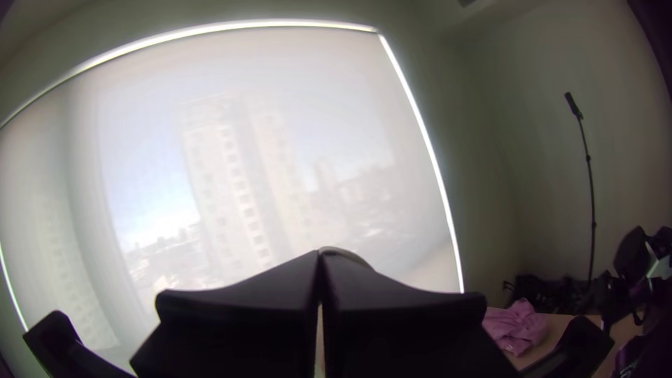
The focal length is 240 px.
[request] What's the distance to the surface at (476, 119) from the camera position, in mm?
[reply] 1274
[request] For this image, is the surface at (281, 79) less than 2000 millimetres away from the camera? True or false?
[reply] True
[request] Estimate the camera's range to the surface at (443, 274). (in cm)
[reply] 95.9
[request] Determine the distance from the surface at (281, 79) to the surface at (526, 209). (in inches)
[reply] 71.8
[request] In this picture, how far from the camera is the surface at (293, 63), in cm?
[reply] 78.7
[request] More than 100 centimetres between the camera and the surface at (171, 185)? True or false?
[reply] False
